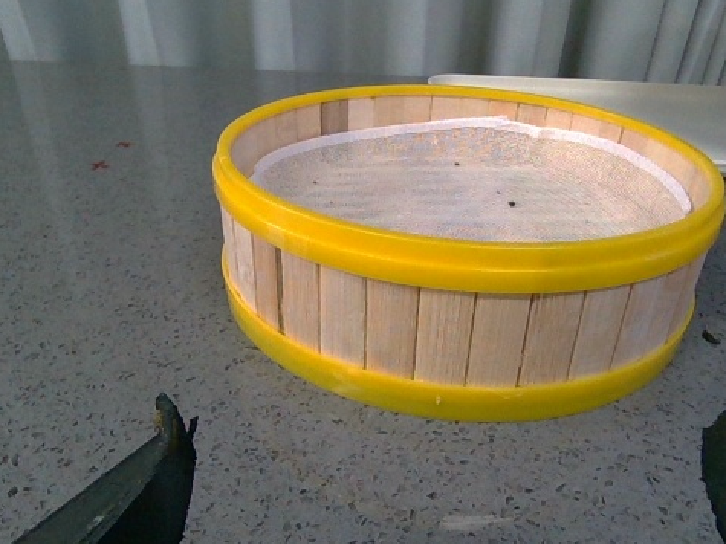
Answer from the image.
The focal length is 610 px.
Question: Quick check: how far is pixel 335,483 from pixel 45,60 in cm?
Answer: 73.0

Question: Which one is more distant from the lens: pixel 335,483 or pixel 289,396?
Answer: pixel 289,396

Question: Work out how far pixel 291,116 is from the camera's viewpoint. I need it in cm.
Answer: 32.8

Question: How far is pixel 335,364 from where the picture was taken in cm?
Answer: 21.3

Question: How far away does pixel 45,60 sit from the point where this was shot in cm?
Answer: 73.8

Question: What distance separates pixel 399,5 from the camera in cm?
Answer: 70.8

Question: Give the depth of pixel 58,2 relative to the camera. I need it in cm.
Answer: 71.9

